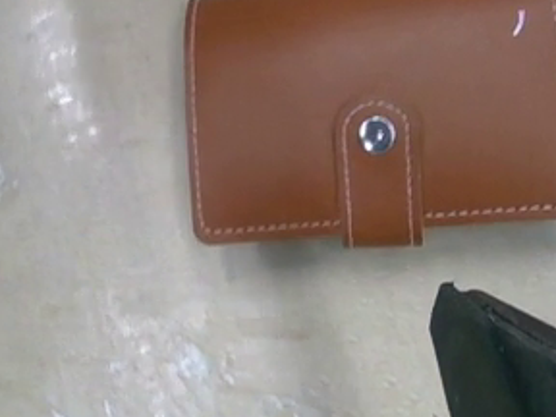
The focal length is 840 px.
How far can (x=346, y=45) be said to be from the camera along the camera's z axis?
0.23m

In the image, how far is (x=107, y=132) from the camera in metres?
0.27

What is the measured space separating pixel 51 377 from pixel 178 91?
0.321 feet

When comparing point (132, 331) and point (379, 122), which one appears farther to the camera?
point (132, 331)

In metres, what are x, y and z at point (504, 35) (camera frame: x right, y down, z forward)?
(0.059, -0.046, 0.221)

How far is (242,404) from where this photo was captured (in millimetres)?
253

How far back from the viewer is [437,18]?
0.739 feet

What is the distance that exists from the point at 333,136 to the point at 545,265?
0.229 ft

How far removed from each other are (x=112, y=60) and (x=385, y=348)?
12.2 centimetres

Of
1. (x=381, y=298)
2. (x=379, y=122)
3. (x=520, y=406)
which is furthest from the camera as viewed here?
(x=381, y=298)

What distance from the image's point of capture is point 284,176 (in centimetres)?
22.9

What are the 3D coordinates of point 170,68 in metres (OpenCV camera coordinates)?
(-0.034, -0.045, 0.262)

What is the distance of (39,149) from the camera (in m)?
0.27

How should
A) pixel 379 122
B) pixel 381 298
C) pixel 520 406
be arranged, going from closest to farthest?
pixel 520 406, pixel 379 122, pixel 381 298

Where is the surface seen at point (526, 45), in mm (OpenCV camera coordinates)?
(64, -43, 220)

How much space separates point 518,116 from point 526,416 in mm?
122

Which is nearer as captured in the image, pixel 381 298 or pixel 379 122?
pixel 379 122

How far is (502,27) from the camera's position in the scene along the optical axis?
0.22 metres

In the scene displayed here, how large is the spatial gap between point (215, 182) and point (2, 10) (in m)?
0.10

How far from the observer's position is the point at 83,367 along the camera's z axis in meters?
0.26

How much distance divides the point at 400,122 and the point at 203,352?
0.09 meters

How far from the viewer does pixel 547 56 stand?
21.8 centimetres
